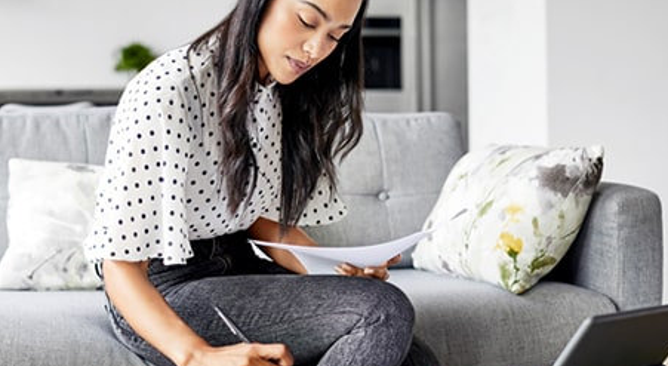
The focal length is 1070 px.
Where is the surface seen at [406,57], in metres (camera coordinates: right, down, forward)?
(0.45, -0.78, 6.62)

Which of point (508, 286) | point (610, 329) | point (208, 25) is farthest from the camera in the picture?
point (208, 25)

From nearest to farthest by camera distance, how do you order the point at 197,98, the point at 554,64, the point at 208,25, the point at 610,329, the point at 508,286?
the point at 610,329
the point at 197,98
the point at 508,286
the point at 554,64
the point at 208,25

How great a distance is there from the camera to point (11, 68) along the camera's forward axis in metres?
6.27

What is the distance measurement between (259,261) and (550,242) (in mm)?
708

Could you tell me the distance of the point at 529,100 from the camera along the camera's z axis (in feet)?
14.8

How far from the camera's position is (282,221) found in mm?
2012

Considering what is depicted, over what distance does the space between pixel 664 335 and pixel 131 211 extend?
0.78 metres

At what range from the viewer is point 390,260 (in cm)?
188

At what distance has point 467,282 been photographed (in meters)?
2.45

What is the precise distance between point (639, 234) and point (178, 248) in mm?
1165

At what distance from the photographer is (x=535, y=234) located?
2361 mm

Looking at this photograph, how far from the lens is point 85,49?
6.33 m

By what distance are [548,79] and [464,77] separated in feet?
7.89

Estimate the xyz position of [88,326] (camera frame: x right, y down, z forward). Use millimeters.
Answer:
(-465, 272, 2009)

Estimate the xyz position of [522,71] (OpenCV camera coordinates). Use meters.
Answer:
(0.81, -0.48, 4.60)

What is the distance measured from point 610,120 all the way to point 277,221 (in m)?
2.68

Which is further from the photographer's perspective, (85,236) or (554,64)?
(554,64)

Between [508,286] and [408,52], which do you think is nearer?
[508,286]

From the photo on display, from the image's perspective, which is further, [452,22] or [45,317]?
[452,22]

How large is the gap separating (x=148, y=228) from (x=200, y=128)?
0.75 ft

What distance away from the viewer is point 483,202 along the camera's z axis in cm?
249

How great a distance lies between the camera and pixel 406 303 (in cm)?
177
